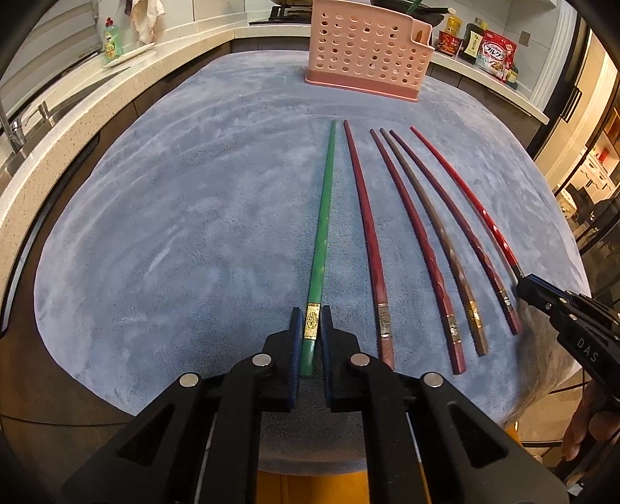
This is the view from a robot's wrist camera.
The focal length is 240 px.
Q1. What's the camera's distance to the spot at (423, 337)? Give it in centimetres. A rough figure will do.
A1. 13

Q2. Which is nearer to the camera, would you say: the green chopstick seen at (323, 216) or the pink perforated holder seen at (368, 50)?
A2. green chopstick

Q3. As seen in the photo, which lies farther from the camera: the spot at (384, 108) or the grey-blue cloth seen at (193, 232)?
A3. spot at (384, 108)

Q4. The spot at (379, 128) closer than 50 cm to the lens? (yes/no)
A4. Yes

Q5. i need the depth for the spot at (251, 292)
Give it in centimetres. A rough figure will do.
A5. 13

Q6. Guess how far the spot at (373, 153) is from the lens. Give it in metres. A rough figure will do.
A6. 0.21

